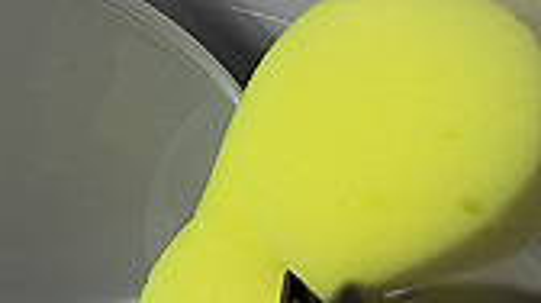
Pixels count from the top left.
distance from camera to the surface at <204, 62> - 322 millimeters
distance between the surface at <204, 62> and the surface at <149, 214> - 209 millimeters
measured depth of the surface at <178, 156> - 366 millimeters
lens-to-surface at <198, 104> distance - 350 millimeters
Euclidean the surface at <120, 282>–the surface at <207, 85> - 290 millimeters
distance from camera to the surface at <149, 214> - 373 millimeters
